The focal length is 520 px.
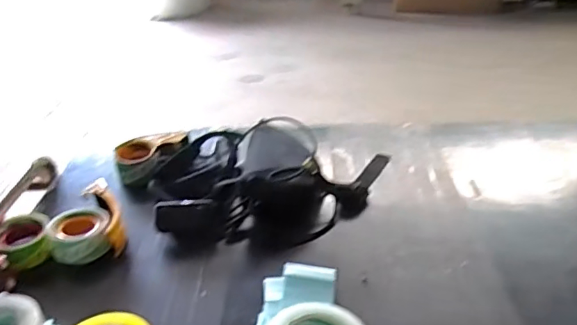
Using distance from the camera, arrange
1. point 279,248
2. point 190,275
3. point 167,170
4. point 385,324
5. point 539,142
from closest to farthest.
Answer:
point 385,324, point 190,275, point 279,248, point 167,170, point 539,142

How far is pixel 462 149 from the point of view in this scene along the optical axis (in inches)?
40.61

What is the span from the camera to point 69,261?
2.429 ft

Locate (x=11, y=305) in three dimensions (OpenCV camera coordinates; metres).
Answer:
(-0.349, 0.180, 0.643)

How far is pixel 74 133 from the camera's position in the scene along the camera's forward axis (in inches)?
40.95

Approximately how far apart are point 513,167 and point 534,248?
8.88 inches

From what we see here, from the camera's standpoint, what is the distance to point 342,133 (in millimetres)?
1092

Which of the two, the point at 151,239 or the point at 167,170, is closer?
the point at 151,239

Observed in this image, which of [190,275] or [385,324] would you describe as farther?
[190,275]

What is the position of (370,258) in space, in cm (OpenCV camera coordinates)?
(12.4, 14.6, 79.1)

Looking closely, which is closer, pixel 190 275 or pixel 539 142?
pixel 190 275

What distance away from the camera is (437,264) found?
77.5 centimetres

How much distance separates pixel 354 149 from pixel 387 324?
0.427 m

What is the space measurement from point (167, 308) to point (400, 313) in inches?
12.47

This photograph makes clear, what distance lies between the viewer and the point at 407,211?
878 mm

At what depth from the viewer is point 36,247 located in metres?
0.732

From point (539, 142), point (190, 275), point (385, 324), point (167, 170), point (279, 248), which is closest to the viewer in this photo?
point (385, 324)

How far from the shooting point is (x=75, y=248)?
0.739m

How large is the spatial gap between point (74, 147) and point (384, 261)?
0.645 m

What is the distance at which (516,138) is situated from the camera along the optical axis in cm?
105.9

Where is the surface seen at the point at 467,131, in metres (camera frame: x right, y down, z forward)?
(0.368, -0.062, 1.095)

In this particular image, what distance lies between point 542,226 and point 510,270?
12.1 cm

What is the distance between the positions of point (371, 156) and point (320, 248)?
26.8cm
